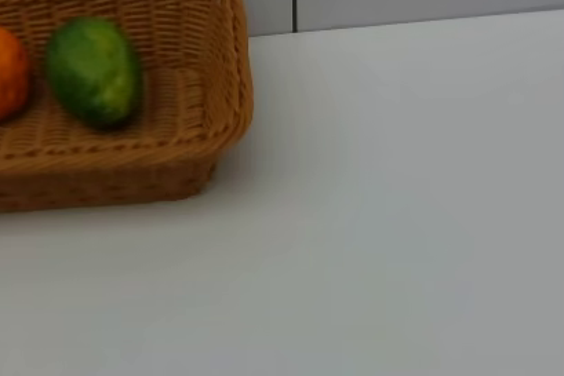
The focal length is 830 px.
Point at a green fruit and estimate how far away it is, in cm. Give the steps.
Pixel: (94, 69)
Endpoints: (94, 18), (94, 127)
Size in pixels = 127 − 18 = 109 px
True size ≈ 7.6 cm
Depth = focal length × true size / size in pixels = 830 × 7.6 / 109 = 57.9 cm
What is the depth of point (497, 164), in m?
0.537
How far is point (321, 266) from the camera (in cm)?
48.7
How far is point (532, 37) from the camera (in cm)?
63.0
